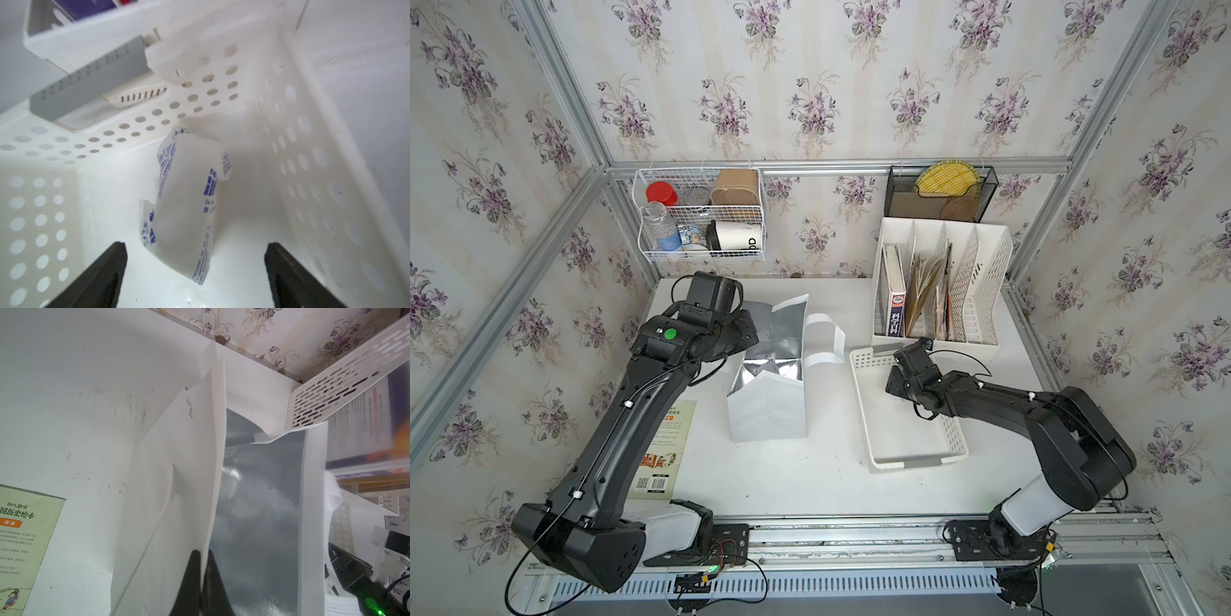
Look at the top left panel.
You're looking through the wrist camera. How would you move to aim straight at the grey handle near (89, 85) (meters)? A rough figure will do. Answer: left 0.06 / up 0.08
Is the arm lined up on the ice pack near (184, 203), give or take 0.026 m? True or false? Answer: true
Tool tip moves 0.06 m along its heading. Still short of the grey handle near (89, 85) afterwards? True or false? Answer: false
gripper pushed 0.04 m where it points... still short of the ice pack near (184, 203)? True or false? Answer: false
